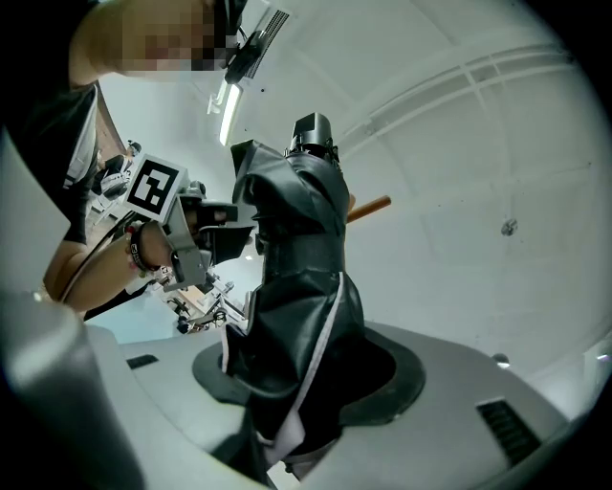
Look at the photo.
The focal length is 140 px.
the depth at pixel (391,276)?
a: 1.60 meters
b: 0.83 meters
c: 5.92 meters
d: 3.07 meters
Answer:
d
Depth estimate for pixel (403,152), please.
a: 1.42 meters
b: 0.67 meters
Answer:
a
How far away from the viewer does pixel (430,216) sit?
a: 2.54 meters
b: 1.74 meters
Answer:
b
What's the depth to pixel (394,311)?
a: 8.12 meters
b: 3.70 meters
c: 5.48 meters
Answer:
b
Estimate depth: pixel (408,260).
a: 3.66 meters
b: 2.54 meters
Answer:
b
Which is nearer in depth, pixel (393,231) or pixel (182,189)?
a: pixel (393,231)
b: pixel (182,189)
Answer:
b
